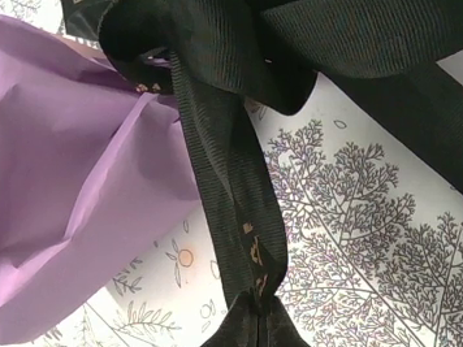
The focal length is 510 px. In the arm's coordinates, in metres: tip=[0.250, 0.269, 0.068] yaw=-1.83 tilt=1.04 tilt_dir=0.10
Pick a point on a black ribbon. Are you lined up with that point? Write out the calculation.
Black ribbon: pixel (225, 177)
Where the gripper would land, going straight down: (337, 298)
Error right in the image ≈ -0.003 m
Error up in the image ≈ 0.035 m
Image right, in the arm's axes = (cos(yaw), sin(yaw)) = (cos(-1.83), sin(-1.83)) = (-0.256, -0.967)
Image up, in the arm's axes = (-sin(yaw), cos(yaw)) = (0.967, -0.256)
Move = error right * image right + error up * image up = -0.003 * (-0.256, -0.967) + 0.035 * (0.967, -0.256) = (0.035, -0.006) m
New position = tip + move = (0.250, 0.269) + (0.035, -0.006) = (0.285, 0.263) m
Distance to move = sqrt(0.035^2 + (-0.006)^2) = 0.036 m
Lined up (within 0.02 m)? 0.036 >= 0.02, so no
